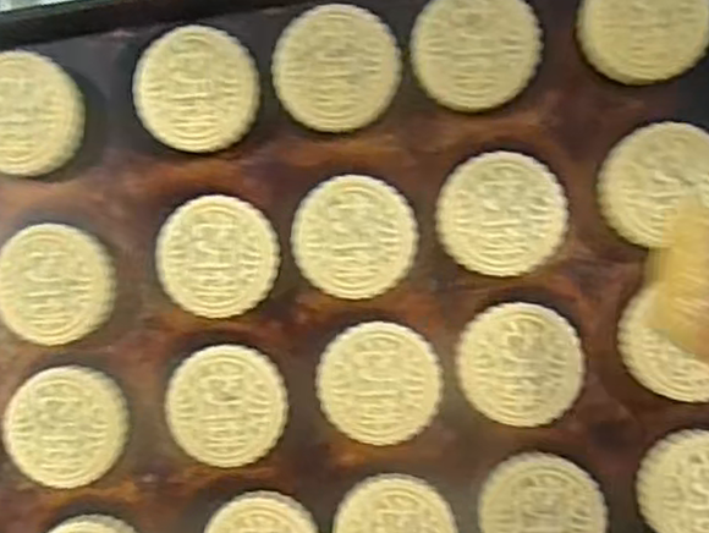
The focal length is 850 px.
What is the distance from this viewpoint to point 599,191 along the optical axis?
0.533 meters

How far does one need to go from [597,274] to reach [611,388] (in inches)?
2.90

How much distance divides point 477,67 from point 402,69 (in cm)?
4.4

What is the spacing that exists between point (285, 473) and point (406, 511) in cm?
7.9

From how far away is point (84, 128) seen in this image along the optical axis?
1.731 feet

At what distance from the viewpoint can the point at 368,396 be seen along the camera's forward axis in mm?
508

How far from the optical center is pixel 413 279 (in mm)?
534

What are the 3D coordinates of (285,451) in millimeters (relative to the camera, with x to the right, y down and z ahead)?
(-43, 116, 528)

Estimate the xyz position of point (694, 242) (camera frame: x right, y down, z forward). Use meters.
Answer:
(0.168, -0.011, 0.437)

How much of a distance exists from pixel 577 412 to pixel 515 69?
0.703 ft

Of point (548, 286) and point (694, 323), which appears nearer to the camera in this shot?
point (694, 323)

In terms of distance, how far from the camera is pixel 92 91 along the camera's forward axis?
53.3 centimetres

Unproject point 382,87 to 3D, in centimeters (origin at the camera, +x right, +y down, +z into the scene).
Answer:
(1.6, -10.7, 51.7)

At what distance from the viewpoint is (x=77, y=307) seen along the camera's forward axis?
0.503 m

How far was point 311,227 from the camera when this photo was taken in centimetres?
51.1

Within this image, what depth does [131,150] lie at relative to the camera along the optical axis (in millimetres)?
528

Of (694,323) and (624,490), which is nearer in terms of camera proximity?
(694,323)

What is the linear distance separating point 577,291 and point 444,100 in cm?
14.2

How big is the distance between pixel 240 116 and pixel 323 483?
0.232 meters

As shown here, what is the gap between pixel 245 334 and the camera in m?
0.531
